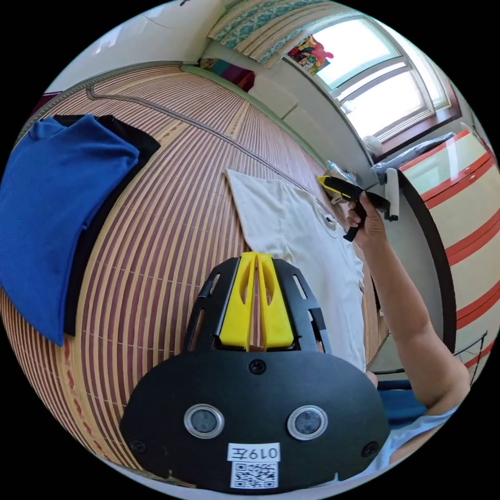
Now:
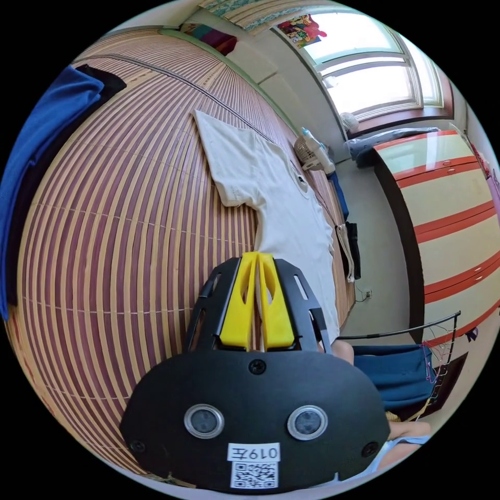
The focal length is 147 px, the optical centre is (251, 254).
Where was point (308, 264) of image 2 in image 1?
[334, 306]
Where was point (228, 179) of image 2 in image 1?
[259, 239]
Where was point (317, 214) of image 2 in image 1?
[346, 251]
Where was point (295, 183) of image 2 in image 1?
[322, 224]
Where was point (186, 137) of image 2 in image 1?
[221, 200]
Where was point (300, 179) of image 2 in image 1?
[327, 219]
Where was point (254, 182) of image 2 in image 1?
[282, 236]
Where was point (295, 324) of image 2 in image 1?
on the gripper
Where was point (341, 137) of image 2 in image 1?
[367, 163]
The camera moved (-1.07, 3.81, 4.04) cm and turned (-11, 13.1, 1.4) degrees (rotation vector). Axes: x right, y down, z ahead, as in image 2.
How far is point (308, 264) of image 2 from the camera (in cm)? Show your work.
Match in image 1: (334, 306)
Lens distortion: too large to triangulate
Estimated depth ~ 39.0 cm
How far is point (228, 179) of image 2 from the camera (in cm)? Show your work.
Match in image 1: (259, 239)
Lens distortion: too large to triangulate
Estimated depth ~ 20.7 cm
